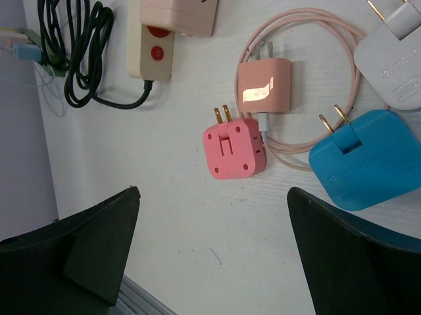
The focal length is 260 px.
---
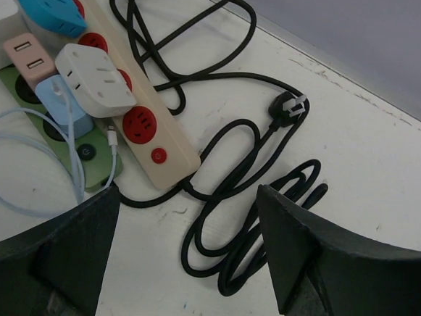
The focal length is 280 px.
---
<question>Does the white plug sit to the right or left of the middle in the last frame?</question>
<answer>Left</answer>
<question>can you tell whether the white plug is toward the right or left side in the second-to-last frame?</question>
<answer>Right</answer>
